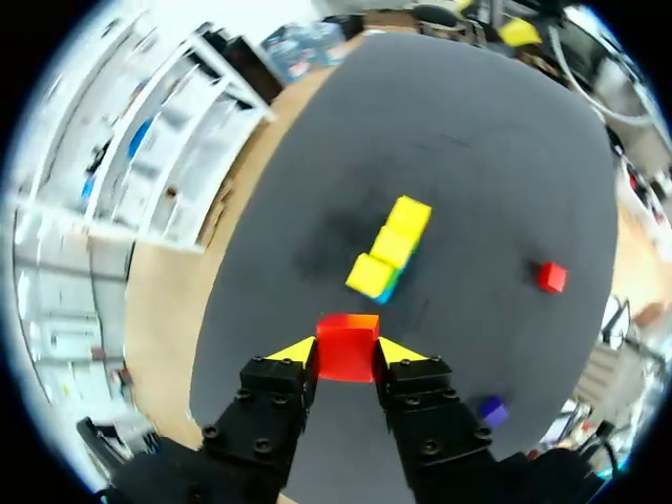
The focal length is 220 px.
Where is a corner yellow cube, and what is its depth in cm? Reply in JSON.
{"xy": [410, 215], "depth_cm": 19.8}
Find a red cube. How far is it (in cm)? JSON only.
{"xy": [347, 336], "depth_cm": 10.9}
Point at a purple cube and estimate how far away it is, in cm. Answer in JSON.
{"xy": [494, 412], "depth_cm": 18.2}
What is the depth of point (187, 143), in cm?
121.4
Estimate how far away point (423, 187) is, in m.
0.28
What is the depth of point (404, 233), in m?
0.20
